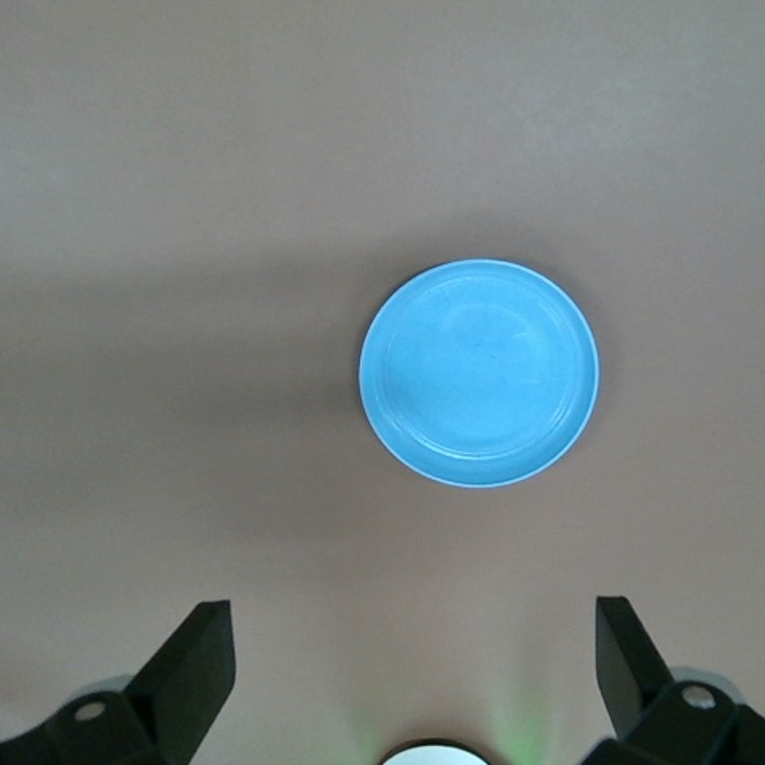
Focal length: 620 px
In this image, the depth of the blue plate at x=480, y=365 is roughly 21 in.
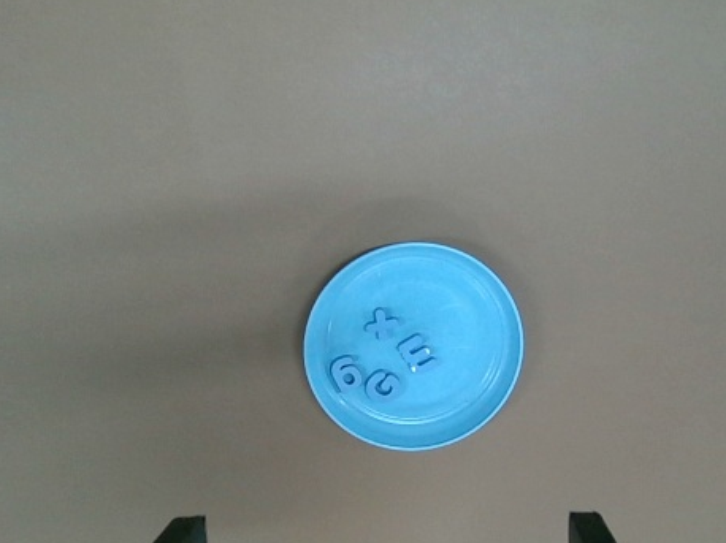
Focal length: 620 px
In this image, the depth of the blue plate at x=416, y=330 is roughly 22 in.
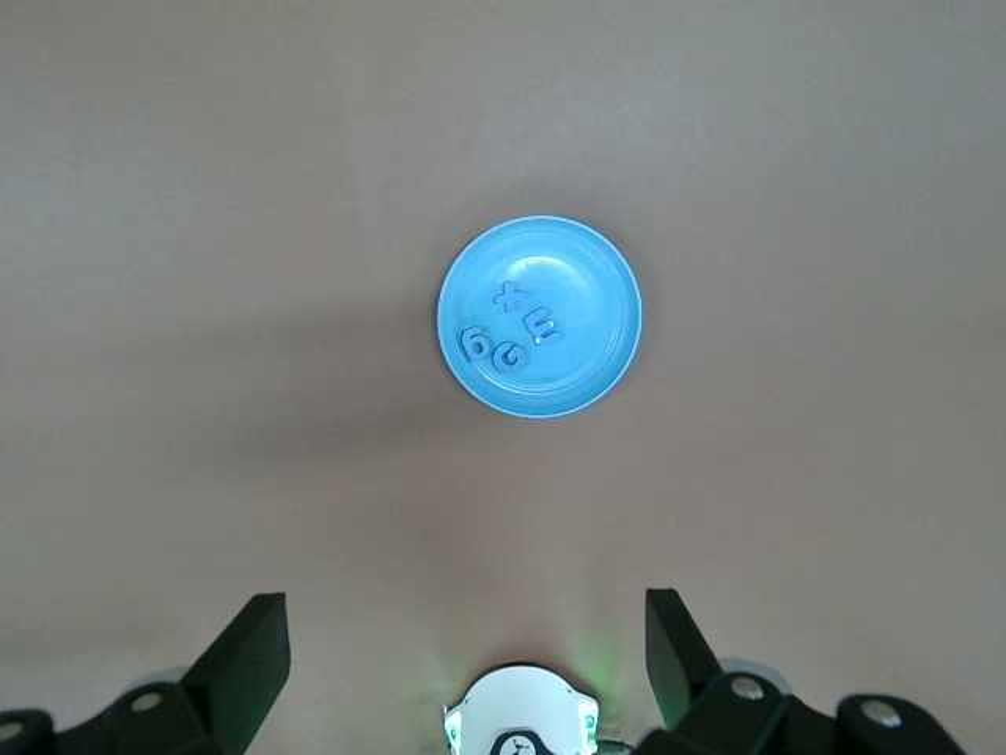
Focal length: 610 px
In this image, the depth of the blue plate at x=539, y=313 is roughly 24 in.
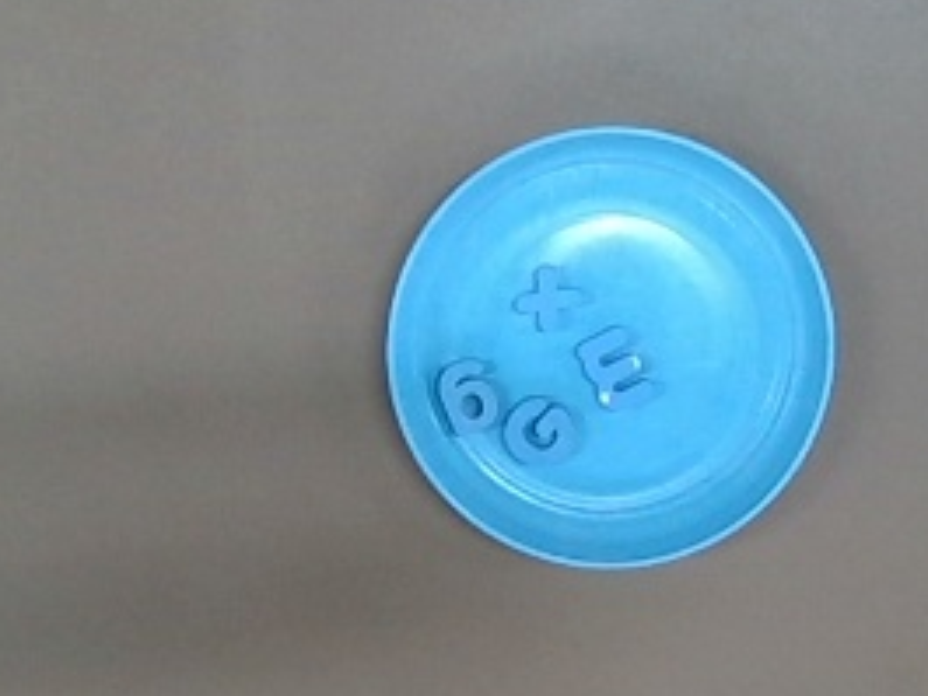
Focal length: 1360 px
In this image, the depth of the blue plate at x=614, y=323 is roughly 24 in.
